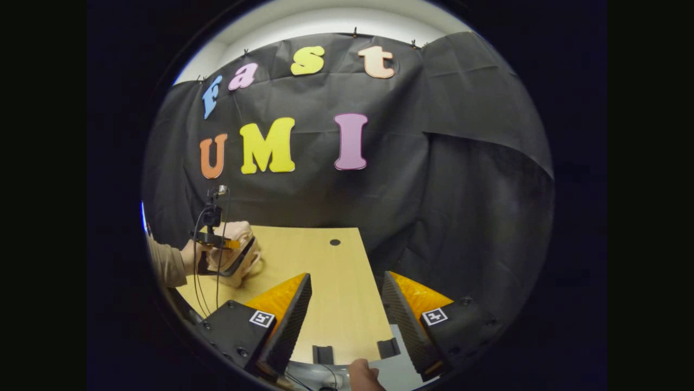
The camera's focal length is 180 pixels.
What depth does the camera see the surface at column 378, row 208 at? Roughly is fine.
37 in
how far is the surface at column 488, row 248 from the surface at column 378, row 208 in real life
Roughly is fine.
25 in
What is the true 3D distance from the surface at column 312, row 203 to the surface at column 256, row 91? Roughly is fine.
33 in
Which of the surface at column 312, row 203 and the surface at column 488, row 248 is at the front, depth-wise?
the surface at column 488, row 248
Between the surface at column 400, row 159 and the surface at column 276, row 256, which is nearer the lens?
the surface at column 276, row 256
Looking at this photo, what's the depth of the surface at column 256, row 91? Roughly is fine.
27 in
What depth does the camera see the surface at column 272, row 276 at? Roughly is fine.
22 in
